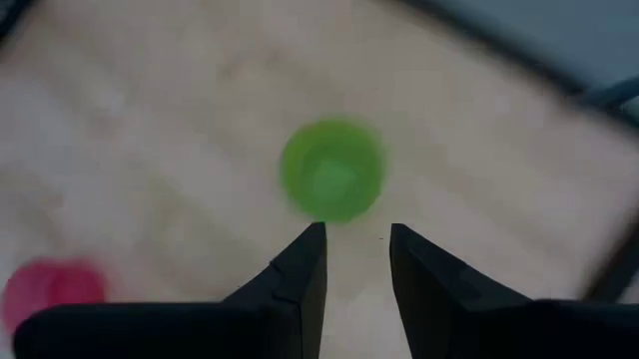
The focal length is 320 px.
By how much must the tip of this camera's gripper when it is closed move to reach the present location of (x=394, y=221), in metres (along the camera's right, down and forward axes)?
(0.079, 0.032, 0.286)

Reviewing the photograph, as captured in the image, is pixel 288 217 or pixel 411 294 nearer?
pixel 411 294

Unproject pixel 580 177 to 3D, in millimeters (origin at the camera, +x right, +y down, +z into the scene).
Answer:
(300, -4, 371)

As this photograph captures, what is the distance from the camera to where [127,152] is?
45.3 cm

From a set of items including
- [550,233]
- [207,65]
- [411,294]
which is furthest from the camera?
[207,65]

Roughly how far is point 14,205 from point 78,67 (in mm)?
225

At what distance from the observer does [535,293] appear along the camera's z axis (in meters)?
0.367

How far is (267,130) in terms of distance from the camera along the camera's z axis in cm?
42.7

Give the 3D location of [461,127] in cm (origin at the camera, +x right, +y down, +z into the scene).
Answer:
(17.1, -6.5, 39.5)

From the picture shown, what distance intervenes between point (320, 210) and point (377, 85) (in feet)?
0.576

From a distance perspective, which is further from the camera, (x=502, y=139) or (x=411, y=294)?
(x=502, y=139)

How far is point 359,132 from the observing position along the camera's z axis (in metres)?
0.409

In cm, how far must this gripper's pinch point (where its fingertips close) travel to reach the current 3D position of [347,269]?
30.3

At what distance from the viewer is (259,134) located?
1.405 ft

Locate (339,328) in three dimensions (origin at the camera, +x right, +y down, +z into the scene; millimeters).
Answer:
(22, 181, 392)

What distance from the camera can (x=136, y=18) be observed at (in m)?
0.470

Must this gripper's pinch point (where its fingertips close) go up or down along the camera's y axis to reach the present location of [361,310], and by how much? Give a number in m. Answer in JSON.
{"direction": "down", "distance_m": 0.139}

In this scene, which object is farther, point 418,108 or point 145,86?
point 145,86

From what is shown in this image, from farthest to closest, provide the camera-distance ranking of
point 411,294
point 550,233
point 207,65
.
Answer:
point 207,65 > point 550,233 > point 411,294

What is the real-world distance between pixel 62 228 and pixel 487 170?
0.580m

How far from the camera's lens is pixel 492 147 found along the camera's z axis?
1.271ft

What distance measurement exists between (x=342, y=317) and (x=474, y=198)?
0.702 ft

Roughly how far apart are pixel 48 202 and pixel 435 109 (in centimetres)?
55.6

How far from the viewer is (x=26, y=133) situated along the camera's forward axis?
1.579 feet

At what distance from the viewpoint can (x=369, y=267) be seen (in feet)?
1.293

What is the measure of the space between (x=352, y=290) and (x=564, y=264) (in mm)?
244

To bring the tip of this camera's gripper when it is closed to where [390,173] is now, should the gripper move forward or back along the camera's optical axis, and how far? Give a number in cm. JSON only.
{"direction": "forward", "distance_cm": 29.2}
